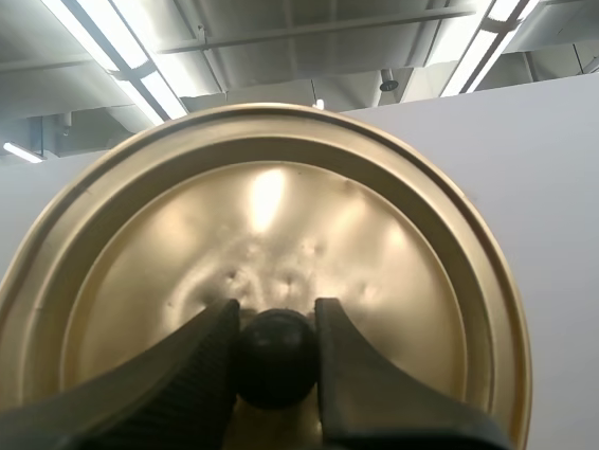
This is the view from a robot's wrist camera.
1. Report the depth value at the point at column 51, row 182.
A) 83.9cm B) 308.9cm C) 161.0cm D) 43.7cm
D
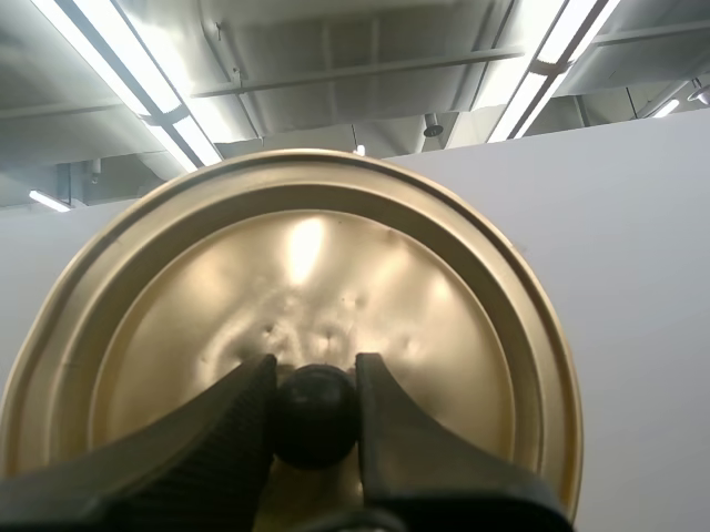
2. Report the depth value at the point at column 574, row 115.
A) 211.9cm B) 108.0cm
A
